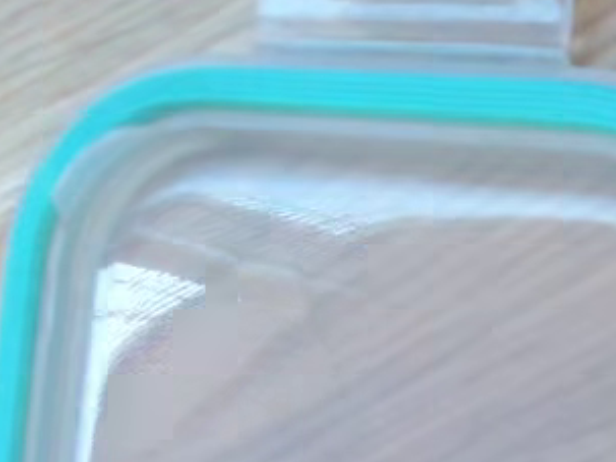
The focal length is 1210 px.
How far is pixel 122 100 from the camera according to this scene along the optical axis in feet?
0.67

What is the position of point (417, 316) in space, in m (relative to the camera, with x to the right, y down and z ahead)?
(0.016, 0.013, 0.181)

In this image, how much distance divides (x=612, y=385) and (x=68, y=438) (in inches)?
3.54

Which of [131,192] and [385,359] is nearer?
[385,359]

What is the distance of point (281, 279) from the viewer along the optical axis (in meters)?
0.19

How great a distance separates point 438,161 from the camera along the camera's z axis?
18.2 cm

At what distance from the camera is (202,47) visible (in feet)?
0.66

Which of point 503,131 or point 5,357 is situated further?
point 5,357

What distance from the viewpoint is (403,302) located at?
0.597ft

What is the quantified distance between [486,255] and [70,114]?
0.08 metres

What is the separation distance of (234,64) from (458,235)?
4.6 centimetres

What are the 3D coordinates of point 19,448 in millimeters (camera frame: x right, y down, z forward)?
(-47, 36, 208)

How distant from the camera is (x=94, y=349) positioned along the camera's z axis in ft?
0.67

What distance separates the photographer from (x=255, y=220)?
0.636 feet

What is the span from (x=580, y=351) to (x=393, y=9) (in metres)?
0.06

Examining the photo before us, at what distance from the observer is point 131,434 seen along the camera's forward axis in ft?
0.66

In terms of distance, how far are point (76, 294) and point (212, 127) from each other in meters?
0.04

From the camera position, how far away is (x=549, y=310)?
173 mm

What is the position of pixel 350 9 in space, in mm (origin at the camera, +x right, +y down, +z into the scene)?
(7, -35, 190)
